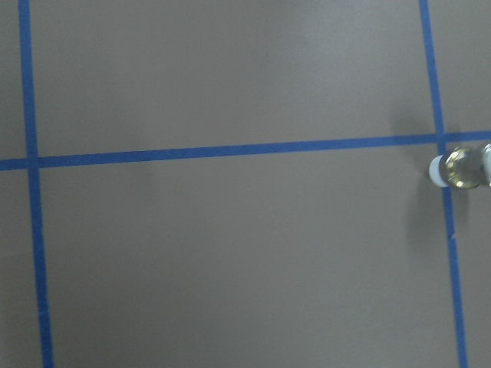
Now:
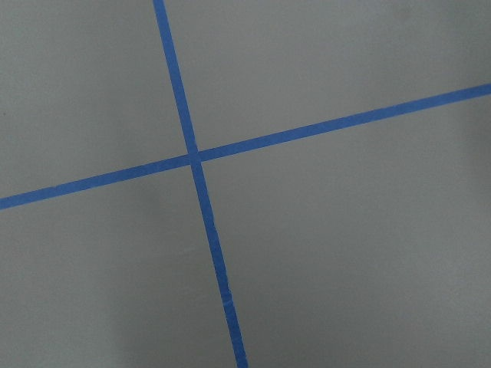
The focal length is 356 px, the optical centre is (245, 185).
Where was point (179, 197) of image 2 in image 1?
[9, 200]
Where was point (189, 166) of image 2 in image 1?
[26, 170]
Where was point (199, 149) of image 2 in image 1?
[38, 155]
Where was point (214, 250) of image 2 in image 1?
[37, 258]
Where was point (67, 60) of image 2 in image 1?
out of view
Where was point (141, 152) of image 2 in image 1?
out of view
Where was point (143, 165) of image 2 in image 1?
out of view
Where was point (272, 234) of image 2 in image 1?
[100, 250]
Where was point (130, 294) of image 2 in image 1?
out of view
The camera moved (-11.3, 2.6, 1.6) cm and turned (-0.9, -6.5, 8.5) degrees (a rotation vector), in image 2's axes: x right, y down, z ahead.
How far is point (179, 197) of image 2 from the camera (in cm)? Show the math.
In image 1: (9, 200)
Lens distortion: small
Corrected for the turn = (9, 200) rotated by (0.9, 6.5, -8.5) degrees = (67, 223)
Shift in x = 67 - 179 = -112 px
Pixels from centre = 67 - 245 = -178 px
Depth = (focal length * move right - pixels from centre * move ahead) / shift = (356 * (-11.3) - (-178) * 1.6) / (-112) = (-4022.8 - (-284.8)) / (-112) = -3738 / (-112) = 33.4 cm
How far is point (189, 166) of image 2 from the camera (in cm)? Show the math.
In image 1: (26, 170)
Lens distortion: small
Corrected for the turn = (26, 170) rotated by (0.9, 6.5, -8.5) degrees = (78, 193)
Shift in x = 78 - 189 = -111 px
Pixels from centre = 78 - 245 = -167 px
Depth = (focal length * move right - pixels from centre * move ahead) / shift = (356 * (-11.3) - (-167) * 1.6) / (-111) = (-4022.8 - (-267.2)) / (-111) = -3755.6 / (-111) = 33.8 cm
